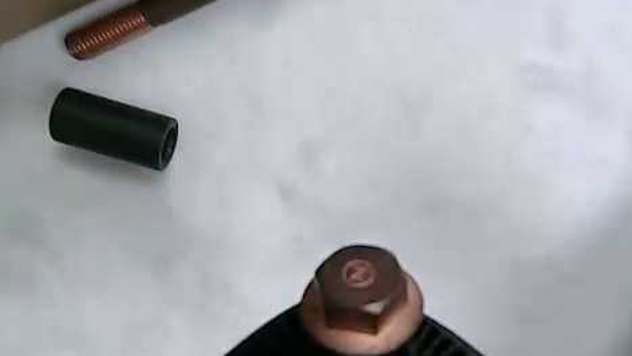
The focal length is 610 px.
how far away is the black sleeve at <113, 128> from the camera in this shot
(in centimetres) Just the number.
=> 19.3
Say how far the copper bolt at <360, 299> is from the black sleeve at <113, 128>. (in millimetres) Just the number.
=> 123
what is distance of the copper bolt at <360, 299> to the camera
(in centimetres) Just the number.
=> 11.2
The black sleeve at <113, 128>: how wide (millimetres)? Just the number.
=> 18
